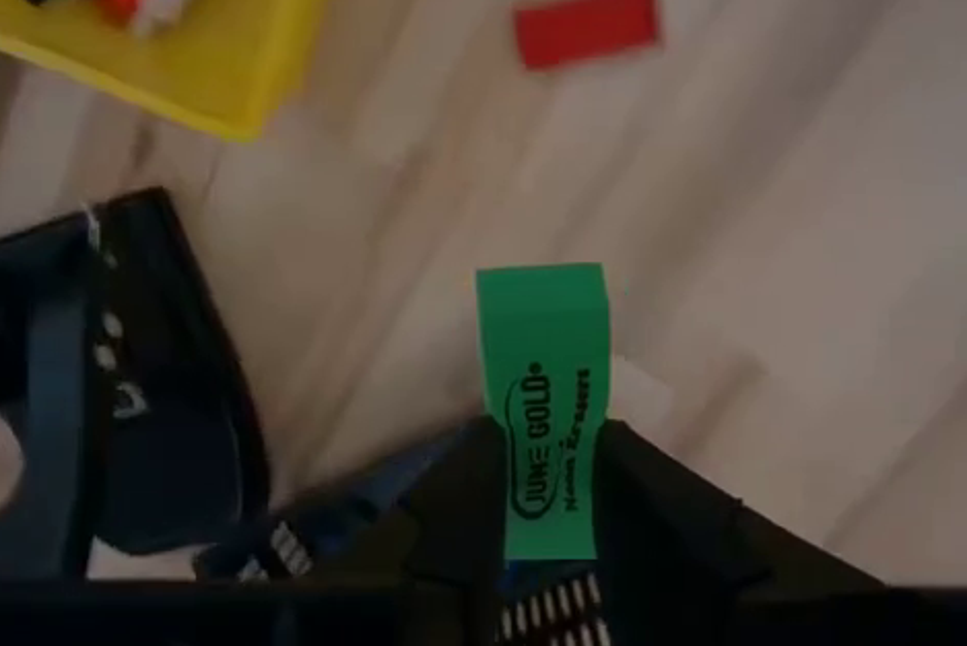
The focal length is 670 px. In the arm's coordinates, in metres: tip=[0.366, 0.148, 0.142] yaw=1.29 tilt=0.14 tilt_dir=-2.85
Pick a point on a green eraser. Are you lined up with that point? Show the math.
Green eraser: at (543, 411)
Spot straight below the gripper: (558, 459)
Gap right in the image ~ -0.002 m
Gap up in the image ~ 0.012 m
Image right, in the arm's axes = (cos(yaw), sin(yaw)) = (cos(1.29), sin(1.29)) = (0.277, 0.961)
Image up, in the arm's axes = (-sin(yaw), cos(yaw)) = (-0.961, 0.277)
Move = gap right * image right + gap up * image up = -0.002 * (0.277, 0.961) + 0.012 * (-0.961, 0.277) = (-0.012, 0.001) m
New position = tip + move = (0.366, 0.148) + (-0.012, 0.001) = (0.354, 0.149) m
Distance to move = sqrt((-0.012)**2 + 0.001**2) = 0.012 m
Lined up (within 0.02 m)? 0.012 < 0.02, so yes
